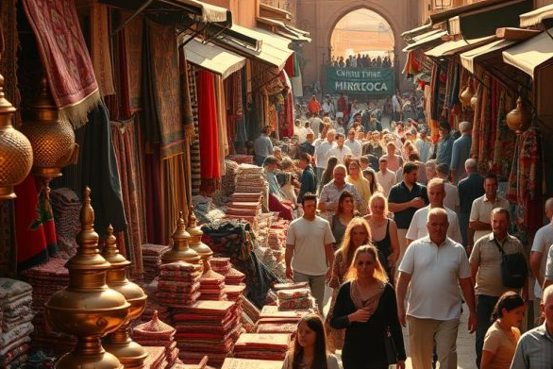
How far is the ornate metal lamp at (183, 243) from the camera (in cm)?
735.9
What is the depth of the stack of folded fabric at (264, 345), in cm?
691.4
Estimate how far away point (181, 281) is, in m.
7.098
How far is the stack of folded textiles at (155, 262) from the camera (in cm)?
807.0
